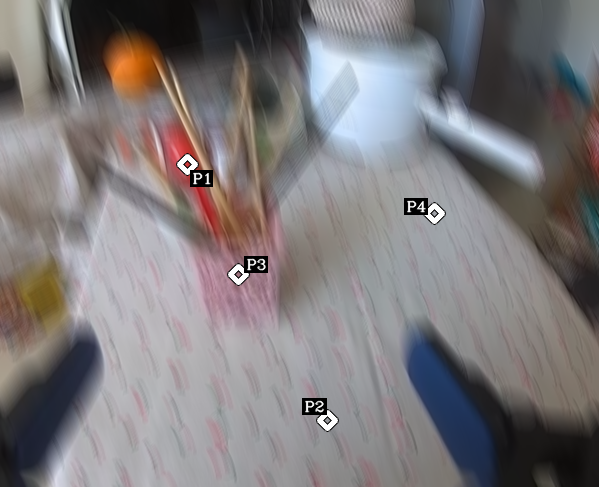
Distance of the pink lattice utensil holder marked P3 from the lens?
31.2 cm from the camera.
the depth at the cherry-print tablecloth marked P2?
Approximately 28.3 cm.
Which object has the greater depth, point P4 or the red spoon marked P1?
Farther: point P4
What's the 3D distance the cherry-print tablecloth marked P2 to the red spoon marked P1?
Close to 25.5 cm.
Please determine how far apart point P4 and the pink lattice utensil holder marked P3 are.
I get 31.7 cm.
